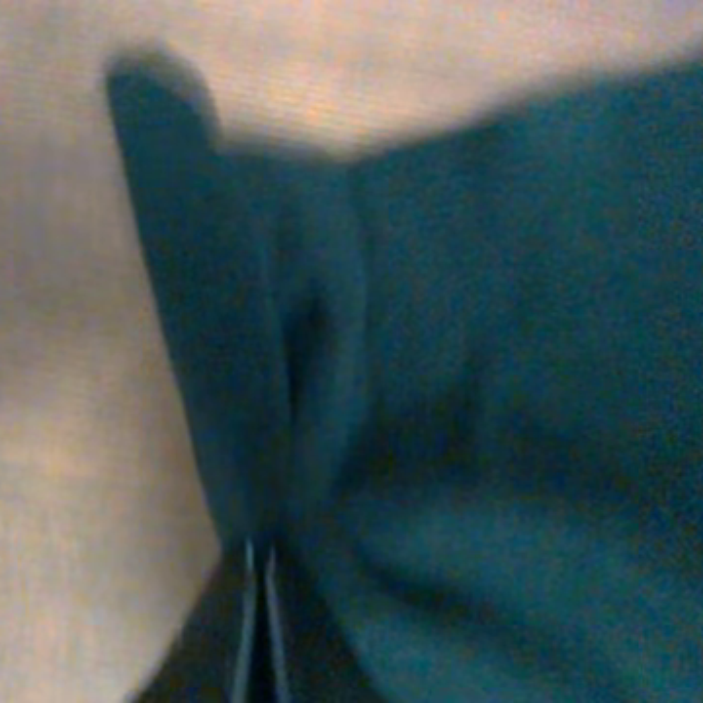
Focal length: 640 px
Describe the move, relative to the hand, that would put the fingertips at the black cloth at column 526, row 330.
About 77 mm to the right, 0 mm up and 97 mm forward.

